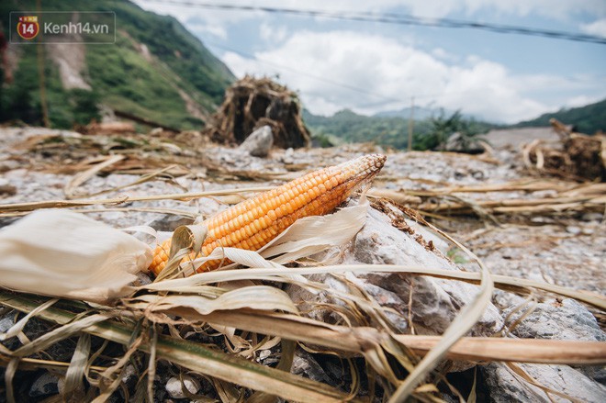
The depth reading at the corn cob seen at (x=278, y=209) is 22 cm.
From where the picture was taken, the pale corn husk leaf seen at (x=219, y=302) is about 19 cm away.
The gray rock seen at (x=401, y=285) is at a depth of 20 cm.
